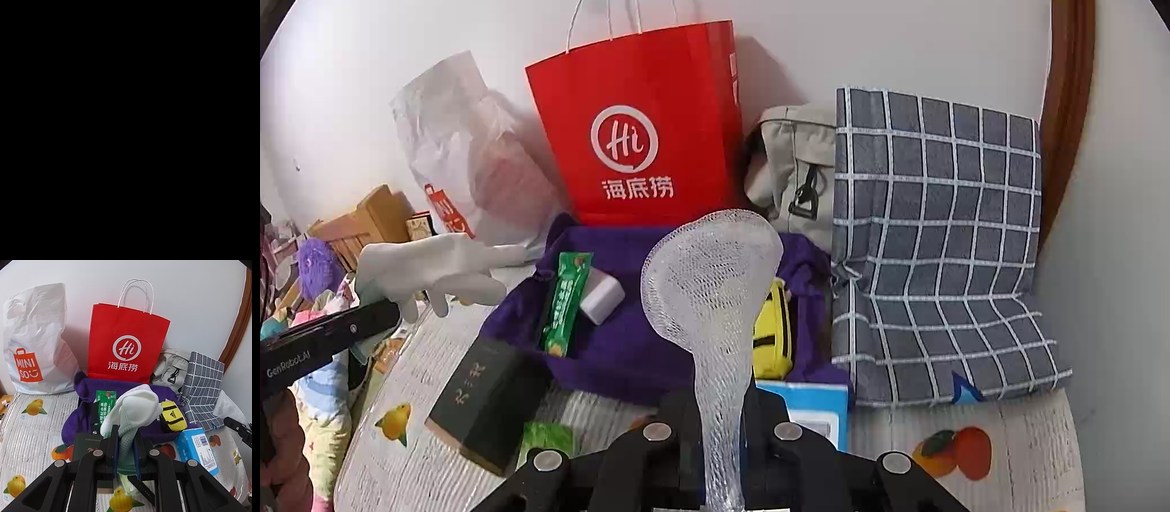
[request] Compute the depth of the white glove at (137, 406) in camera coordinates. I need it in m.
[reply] 0.106 metres
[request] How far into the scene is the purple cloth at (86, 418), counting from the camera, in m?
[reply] 0.314 metres
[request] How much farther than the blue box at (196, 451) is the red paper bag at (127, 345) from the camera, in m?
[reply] 0.104 metres
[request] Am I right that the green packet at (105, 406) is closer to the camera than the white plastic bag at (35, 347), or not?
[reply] No
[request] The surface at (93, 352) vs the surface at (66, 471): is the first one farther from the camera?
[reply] Yes
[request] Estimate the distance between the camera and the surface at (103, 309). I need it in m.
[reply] 0.282 metres
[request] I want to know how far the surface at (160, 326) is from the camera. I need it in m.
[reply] 0.334 metres
